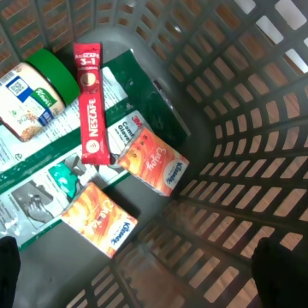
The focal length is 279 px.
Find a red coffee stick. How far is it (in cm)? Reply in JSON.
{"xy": [90, 103], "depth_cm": 33.8}
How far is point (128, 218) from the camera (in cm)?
31.8
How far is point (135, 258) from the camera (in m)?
0.29
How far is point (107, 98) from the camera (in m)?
0.35
